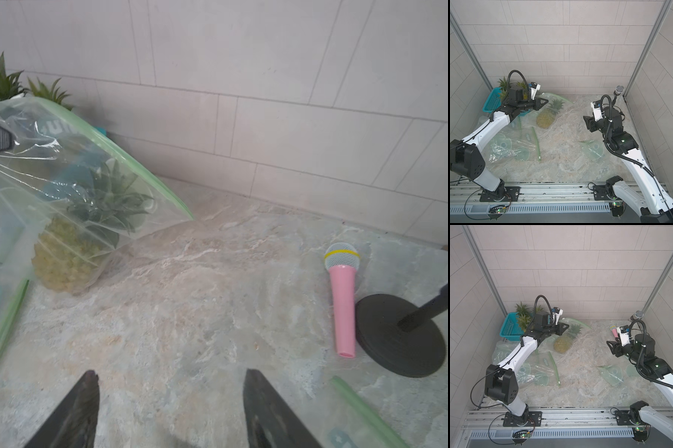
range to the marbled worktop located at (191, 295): 445 mm
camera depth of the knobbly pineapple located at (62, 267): 353 mm
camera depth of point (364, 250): 547 mm
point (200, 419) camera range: 329 mm
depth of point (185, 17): 418 mm
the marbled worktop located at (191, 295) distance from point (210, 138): 312 mm
